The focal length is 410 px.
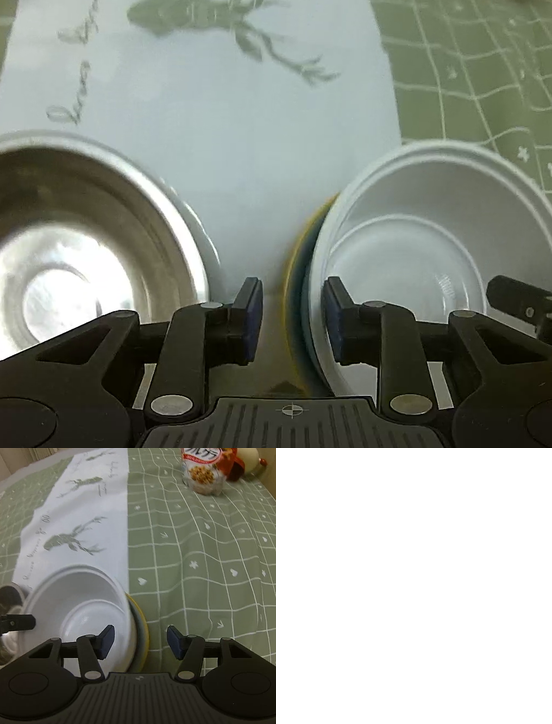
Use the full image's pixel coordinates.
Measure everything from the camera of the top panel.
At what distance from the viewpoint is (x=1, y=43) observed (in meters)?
0.224

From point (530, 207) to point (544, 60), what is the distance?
1.213 ft

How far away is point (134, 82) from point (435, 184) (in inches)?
7.87

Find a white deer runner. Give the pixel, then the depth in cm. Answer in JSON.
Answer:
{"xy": [203, 102], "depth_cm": 26.1}

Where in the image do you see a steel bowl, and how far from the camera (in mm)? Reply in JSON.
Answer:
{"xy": [45, 254], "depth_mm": 212}

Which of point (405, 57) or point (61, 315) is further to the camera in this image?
point (405, 57)

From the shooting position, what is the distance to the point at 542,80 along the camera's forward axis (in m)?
0.382

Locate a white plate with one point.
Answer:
(206, 249)

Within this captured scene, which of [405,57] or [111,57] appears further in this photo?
[405,57]

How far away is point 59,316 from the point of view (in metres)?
0.209

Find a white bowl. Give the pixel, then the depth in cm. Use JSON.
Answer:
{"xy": [442, 228], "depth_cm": 18.5}

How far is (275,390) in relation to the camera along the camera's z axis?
0.773 ft

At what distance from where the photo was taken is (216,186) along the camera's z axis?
0.834 ft

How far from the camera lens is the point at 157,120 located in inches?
9.87

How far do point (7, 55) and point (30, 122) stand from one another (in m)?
0.061

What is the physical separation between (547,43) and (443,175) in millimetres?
416

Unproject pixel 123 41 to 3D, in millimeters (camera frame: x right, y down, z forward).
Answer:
(-109, -127, 253)

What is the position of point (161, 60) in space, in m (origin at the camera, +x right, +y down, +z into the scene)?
(-0.080, -0.112, 0.258)

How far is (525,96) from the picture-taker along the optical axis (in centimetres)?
34.9

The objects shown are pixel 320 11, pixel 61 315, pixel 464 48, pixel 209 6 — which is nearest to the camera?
pixel 61 315

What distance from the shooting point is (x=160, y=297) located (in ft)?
0.726
